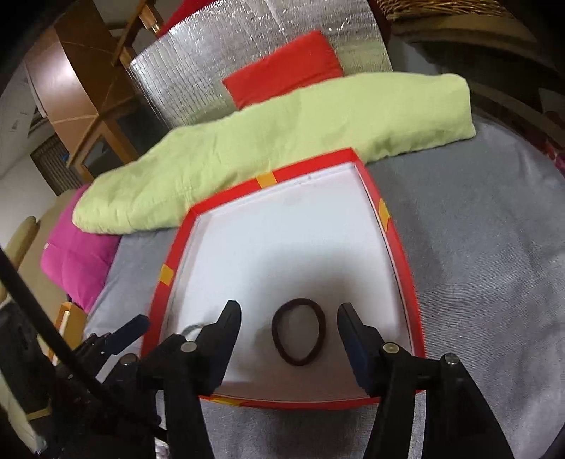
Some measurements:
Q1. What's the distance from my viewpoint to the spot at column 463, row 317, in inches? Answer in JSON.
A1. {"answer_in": 4.6}

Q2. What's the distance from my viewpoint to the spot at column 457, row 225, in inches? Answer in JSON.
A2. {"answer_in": 6.4}

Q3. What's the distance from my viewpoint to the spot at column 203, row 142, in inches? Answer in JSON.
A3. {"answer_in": 13.2}

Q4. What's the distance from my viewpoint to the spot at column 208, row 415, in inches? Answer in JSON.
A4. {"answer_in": 5.5}

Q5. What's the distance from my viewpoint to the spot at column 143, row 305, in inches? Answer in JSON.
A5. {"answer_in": 11.0}

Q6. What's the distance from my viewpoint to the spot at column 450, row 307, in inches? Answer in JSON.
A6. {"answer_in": 4.9}

